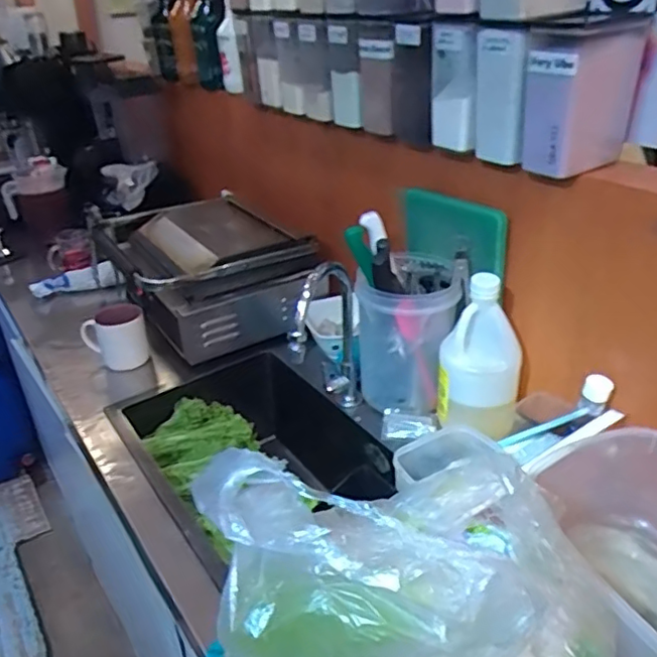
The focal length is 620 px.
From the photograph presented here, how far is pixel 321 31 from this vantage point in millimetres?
1075

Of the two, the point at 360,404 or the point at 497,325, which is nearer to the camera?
the point at 497,325

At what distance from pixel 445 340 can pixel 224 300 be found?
1.382 feet

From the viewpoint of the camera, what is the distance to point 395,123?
41.47 inches

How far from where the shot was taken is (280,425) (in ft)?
3.975

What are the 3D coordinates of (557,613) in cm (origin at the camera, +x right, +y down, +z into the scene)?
(18.5, 22.9, 50.1)

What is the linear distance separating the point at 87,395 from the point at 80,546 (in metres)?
0.756

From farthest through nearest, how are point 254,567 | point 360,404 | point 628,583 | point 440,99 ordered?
1. point 360,404
2. point 440,99
3. point 628,583
4. point 254,567

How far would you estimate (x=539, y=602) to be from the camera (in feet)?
1.244

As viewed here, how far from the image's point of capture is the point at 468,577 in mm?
364

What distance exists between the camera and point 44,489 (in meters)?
1.909

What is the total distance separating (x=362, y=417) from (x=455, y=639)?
652mm

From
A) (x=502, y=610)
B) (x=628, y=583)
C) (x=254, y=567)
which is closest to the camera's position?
(x=502, y=610)

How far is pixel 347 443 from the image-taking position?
4.104 ft

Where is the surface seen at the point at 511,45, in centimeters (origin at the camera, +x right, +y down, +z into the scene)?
(22.3, -34.5, 76.0)

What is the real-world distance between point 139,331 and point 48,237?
53.6 centimetres

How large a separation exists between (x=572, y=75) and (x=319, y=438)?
793 millimetres

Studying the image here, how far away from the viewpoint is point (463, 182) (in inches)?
37.71

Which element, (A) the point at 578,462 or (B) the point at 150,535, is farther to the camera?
(B) the point at 150,535

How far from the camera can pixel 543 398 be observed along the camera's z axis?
93.4 centimetres

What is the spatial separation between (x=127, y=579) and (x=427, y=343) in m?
1.121

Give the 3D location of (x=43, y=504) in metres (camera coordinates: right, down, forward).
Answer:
(-0.855, 0.528, 1.869)

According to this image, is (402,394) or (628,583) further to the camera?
(402,394)
